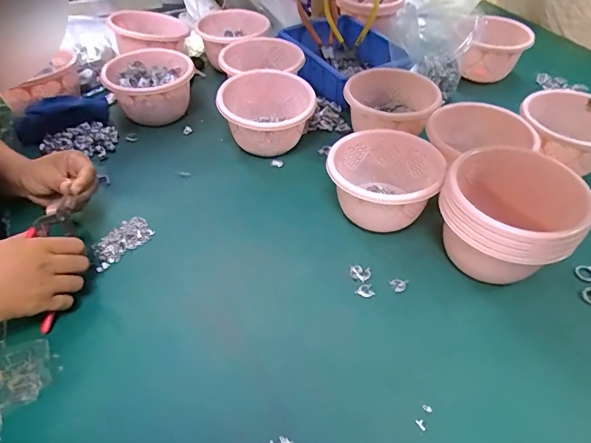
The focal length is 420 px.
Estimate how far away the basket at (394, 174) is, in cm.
57.3
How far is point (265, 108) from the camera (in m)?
0.64
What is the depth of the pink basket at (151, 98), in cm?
74.6
